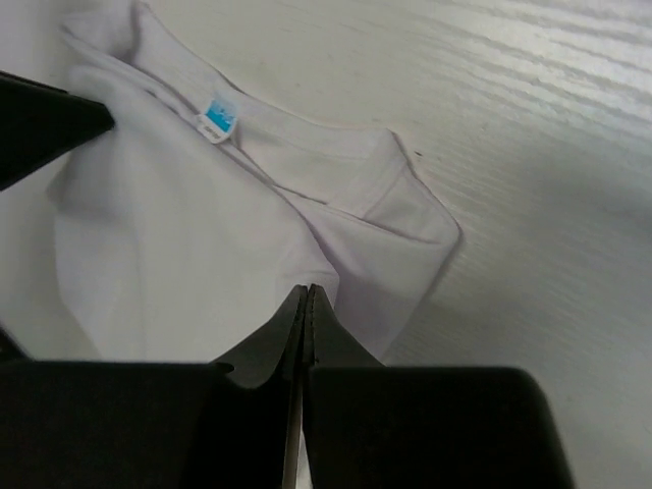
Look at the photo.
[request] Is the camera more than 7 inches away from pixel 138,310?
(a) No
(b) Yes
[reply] b
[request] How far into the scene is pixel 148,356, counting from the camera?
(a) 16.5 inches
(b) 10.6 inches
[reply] b
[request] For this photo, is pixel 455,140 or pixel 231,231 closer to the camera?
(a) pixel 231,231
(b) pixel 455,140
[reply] b
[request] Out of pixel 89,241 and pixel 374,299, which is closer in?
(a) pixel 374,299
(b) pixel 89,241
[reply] a
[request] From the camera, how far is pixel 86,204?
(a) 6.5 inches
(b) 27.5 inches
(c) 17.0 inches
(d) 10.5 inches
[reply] d
